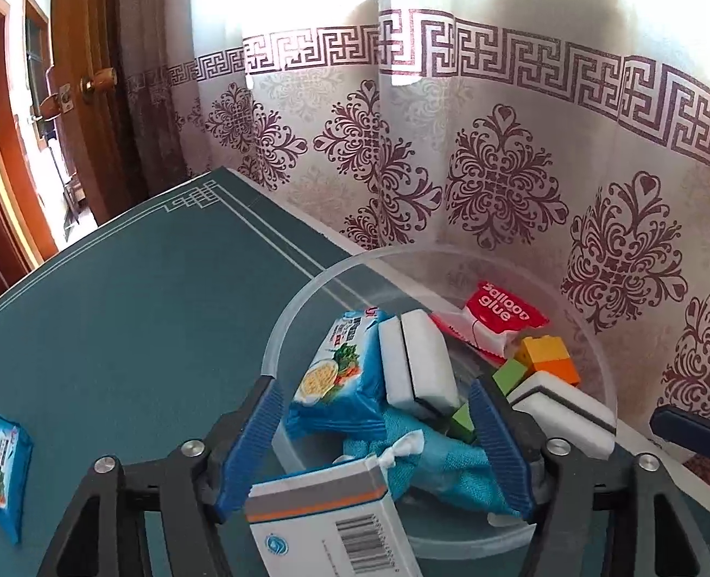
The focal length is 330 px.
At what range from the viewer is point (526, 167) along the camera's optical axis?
0.249 metres

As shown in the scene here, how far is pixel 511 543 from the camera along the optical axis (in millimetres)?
108

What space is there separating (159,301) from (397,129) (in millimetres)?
251

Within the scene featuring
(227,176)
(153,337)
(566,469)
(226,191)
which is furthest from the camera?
(227,176)

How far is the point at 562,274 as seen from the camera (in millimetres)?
238

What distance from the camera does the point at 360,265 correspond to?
25.6 cm

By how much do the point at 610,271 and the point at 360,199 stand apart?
329 millimetres

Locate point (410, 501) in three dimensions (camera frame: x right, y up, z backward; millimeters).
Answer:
(28, -116, -154)

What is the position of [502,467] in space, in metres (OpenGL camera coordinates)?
(0.040, -0.050, -0.077)

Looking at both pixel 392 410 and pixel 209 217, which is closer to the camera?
pixel 392 410

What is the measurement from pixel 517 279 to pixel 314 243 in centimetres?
19.2

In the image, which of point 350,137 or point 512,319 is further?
point 350,137

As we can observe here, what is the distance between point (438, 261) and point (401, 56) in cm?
16.4

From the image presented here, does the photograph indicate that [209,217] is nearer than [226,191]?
Yes

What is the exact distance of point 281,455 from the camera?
150 mm

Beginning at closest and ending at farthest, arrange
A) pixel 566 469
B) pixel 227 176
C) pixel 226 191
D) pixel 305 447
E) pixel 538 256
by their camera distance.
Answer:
pixel 566 469 < pixel 305 447 < pixel 538 256 < pixel 226 191 < pixel 227 176

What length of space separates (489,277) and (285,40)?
0.324 m

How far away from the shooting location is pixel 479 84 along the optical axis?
224 mm

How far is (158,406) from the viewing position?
0.199 metres

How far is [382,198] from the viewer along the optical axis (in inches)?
10.66

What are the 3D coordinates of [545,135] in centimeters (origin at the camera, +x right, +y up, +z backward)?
(15.1, 12.4, -21.7)

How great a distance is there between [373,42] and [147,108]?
28.64 inches

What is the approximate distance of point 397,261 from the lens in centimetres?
26.8
